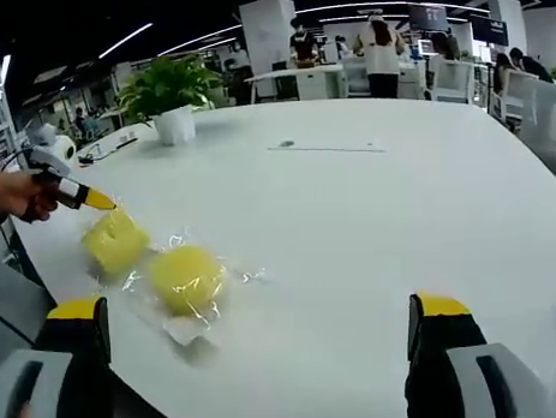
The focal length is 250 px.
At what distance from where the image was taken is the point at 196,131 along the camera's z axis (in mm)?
949

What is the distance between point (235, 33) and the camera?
4823mm

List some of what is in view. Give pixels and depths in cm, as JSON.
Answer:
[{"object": "small round port", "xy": [285, 144], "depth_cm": 63.8}, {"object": "round yellow block", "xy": [187, 278], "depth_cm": 24.3}, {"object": "potted plant", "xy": [167, 91], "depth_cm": 69.6}, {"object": "yellow cube block", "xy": [114, 240], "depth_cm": 31.7}, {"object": "white table", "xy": [377, 218], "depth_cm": 33.9}]

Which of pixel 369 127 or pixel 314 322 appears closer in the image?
pixel 314 322

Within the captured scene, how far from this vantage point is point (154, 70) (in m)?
0.664

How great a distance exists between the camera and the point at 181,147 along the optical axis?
79.5 cm

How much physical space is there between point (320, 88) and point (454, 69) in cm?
168.9

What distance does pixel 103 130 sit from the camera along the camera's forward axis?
450.8cm

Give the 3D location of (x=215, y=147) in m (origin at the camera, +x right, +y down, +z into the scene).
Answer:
(-0.185, -0.184, 0.722)

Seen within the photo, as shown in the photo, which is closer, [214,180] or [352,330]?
[352,330]

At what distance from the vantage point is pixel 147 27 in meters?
3.798

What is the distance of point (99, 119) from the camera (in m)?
4.481

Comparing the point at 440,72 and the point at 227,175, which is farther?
the point at 440,72

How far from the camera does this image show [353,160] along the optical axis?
50.0 centimetres

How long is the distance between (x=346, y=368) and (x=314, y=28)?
7129 millimetres

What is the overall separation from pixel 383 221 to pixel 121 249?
37.7 cm

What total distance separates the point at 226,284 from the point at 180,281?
0.061 meters

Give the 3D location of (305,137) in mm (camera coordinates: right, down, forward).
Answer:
(76, -190, 659)
